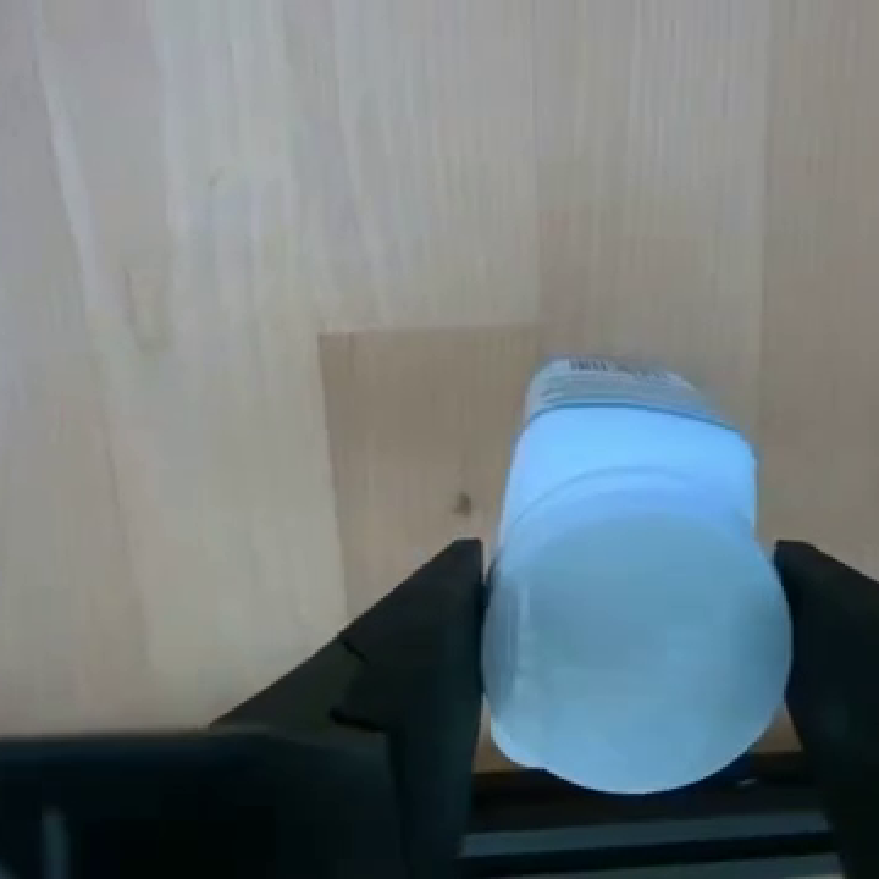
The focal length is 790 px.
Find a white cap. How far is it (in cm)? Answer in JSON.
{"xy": [638, 650], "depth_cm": 9.2}
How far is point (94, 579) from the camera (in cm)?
17.6
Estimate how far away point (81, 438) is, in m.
0.17
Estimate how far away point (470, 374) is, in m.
0.17
